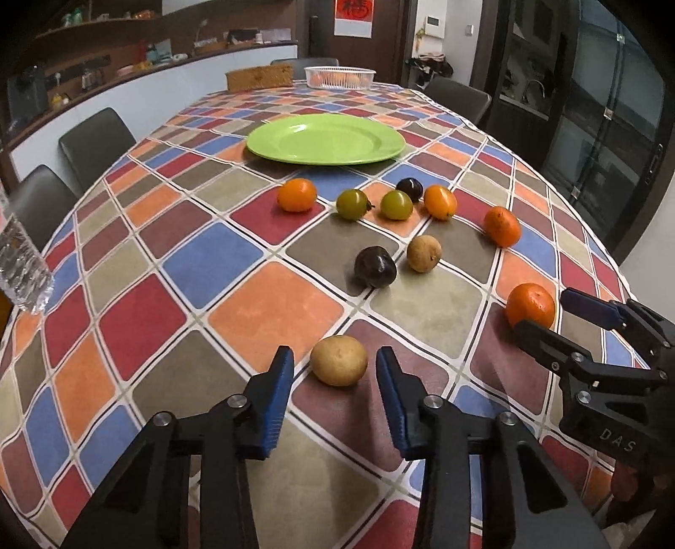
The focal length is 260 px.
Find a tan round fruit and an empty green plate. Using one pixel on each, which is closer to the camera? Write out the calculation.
Tan round fruit: at (338, 359), depth: about 12.0 cm
Empty green plate: at (325, 139), depth: about 33.5 cm
Compare the depths: 12.0 < 33.5
Closer: tan round fruit
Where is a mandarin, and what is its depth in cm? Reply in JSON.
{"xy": [530, 304], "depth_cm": 13.4}
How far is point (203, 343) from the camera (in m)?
0.143
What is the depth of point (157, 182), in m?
0.273
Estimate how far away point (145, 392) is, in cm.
11.8
